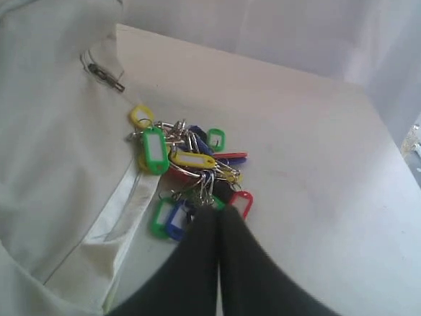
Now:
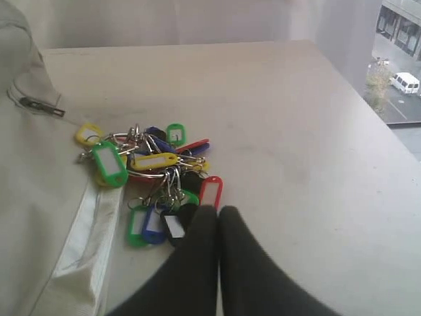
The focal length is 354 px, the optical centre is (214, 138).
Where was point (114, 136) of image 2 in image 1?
[162, 125]
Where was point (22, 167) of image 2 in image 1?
[78, 129]
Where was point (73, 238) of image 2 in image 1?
[107, 211]
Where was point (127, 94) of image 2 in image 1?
[178, 87]
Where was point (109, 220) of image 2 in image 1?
[143, 204]
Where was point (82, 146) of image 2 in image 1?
[134, 126]
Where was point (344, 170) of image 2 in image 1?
[373, 225]
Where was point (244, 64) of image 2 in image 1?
[295, 91]
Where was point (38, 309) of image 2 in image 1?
[62, 269]
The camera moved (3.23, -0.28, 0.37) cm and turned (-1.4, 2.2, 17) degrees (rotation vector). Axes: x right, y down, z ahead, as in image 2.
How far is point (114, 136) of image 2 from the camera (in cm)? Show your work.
In image 1: (162, 125)
Lens distortion: small
Without the rotation = (162, 125) rotated by (1.4, -2.2, -17) degrees = (145, 134)
Shift in x = 145 - 114 = 31 px
Pixels from centre = 145 - 214 = -69 px
Depth = (focal length * move right - pixels from centre * move ahead) / shift = (354 * 3.23 - (-69) * 0.37) / 31 = (1143.42 - (-25.53)) / 31 = 1168.95 / 31 = 37.7 cm
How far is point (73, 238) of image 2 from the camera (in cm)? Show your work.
In image 1: (107, 211)
Lens distortion: small
Without the rotation = (107, 211) rotated by (1.4, -2.2, -17) degrees = (118, 233)
Shift in x = 118 - 73 = 45 px
Pixels from centre = 118 - 214 = -96 px
Depth = (focal length * move right - pixels from centre * move ahead) / shift = (354 * 3.23 - (-96) * 0.37) / 45 = (1143.42 - (-35.52)) / 45 = 1178.94 / 45 = 26.2 cm
